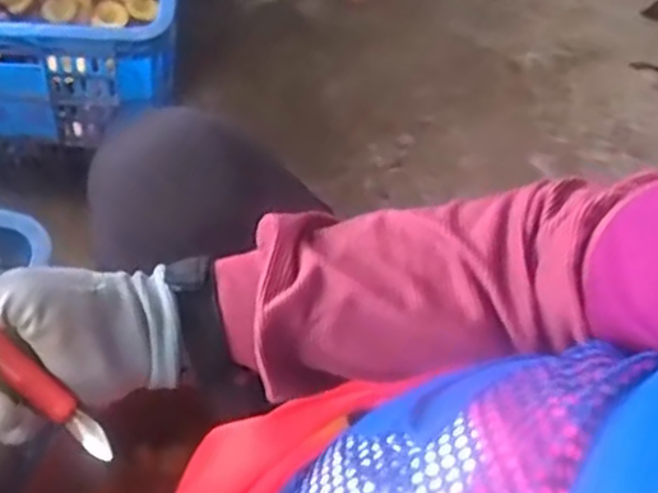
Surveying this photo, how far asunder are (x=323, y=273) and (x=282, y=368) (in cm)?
5.6

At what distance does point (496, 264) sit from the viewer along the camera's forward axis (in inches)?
15.55

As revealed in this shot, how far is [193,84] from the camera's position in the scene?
3.935 ft

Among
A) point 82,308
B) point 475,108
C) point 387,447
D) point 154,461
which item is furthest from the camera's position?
point 475,108

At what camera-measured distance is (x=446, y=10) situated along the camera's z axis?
4.177 ft

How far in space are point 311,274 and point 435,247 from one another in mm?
61

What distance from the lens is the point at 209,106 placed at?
117.9cm

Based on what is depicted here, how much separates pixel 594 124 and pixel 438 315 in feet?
2.96

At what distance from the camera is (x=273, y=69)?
119.7cm

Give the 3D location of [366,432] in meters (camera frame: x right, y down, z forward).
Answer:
(0.014, 0.077, 0.347)

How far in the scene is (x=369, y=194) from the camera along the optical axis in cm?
110.4

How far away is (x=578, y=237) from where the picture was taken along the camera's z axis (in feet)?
1.21

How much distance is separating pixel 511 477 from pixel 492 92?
40.01 inches

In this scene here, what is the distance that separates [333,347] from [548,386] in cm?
13.2

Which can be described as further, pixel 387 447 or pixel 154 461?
pixel 154 461

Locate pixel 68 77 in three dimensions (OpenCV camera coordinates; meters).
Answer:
(-0.289, -0.188, 0.836)

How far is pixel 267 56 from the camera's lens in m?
1.21

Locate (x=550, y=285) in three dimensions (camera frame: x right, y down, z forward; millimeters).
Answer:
(96, 16, 380)

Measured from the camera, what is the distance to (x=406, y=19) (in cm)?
125.8

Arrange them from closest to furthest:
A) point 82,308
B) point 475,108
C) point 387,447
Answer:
point 387,447 → point 82,308 → point 475,108

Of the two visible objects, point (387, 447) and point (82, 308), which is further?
point (82, 308)

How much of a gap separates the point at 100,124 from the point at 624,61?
80.4 centimetres
